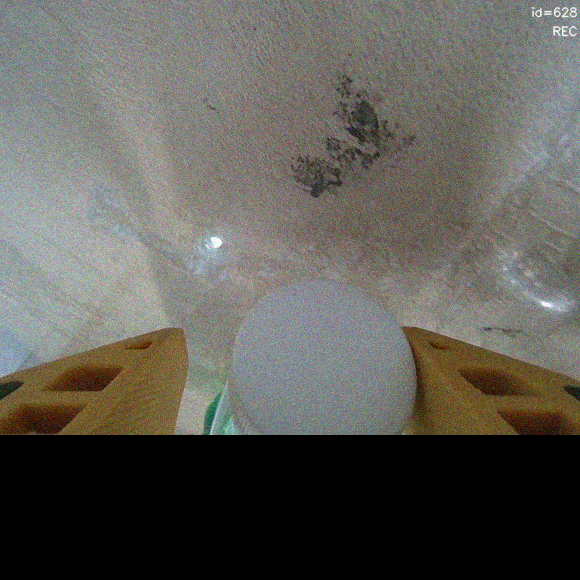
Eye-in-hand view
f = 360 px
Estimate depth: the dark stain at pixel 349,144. 7.6 cm.
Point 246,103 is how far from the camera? 7.7 cm.
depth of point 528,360 10.8 cm.
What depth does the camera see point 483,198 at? 7.4 cm.
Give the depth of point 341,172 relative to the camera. 8.1 cm.
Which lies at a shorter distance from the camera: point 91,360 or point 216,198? Point 91,360.
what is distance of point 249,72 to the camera 7.1 cm.
